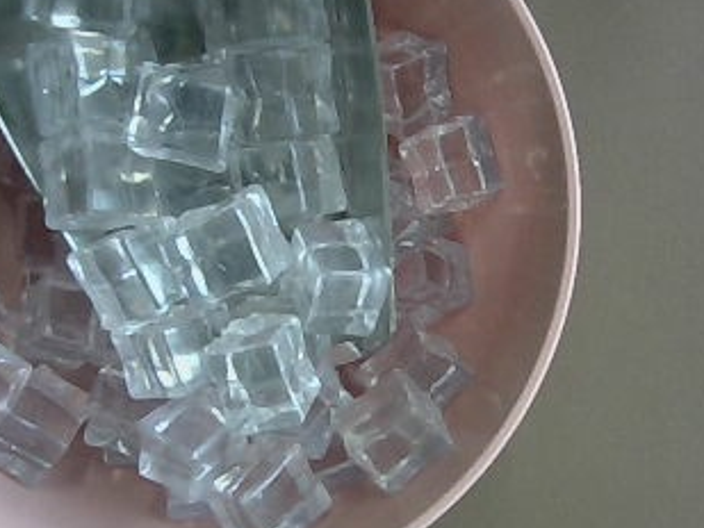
pixel column 616, row 520 or pixel column 297, row 297 nearer camera = pixel column 297, row 297
pixel column 497, row 287 camera depth = 12.0 inches
estimated depth of pixel column 295, row 526 = 11.1 inches
farther from lens, pixel column 472, row 520 or pixel column 516, row 146 = pixel column 472, row 520
depth at pixel column 604, row 422 = 14.2 inches
Distance (pixel column 616, row 520, pixel column 497, row 287) = 4.4 inches
